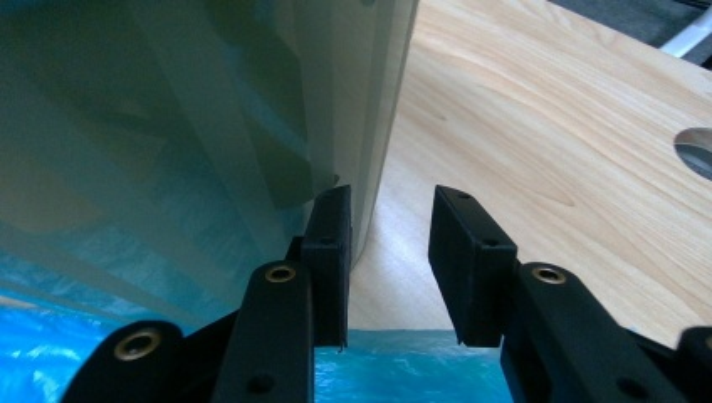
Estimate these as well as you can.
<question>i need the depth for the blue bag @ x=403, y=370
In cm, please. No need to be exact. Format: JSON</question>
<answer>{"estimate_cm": 17}</answer>
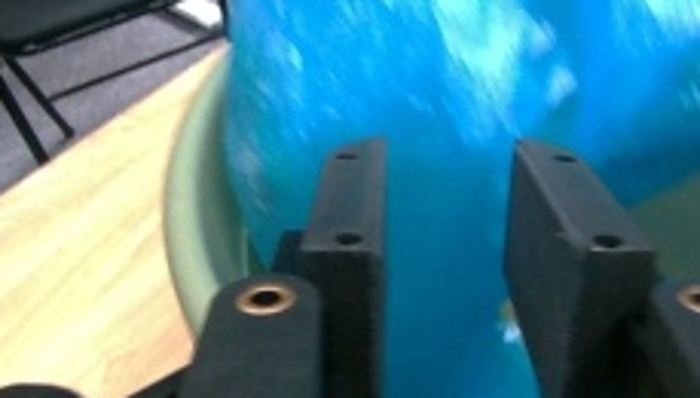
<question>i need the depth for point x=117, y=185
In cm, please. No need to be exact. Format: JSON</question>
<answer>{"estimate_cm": 47}</answer>
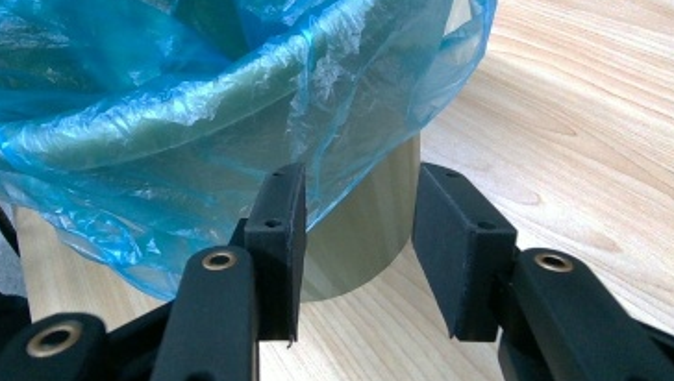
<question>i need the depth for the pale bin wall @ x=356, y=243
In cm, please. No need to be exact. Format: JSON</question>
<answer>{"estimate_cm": 24}</answer>
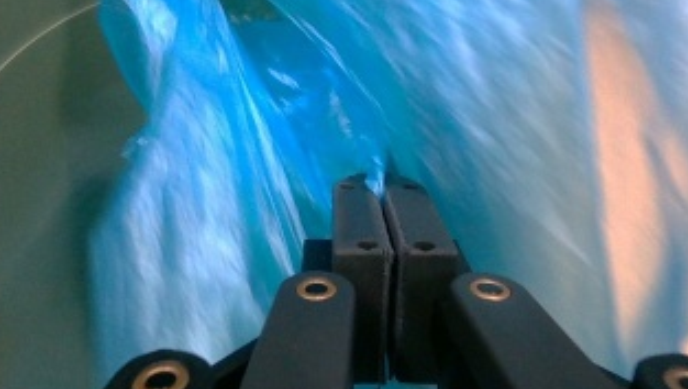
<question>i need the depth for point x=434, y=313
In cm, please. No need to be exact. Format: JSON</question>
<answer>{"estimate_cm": 8}</answer>
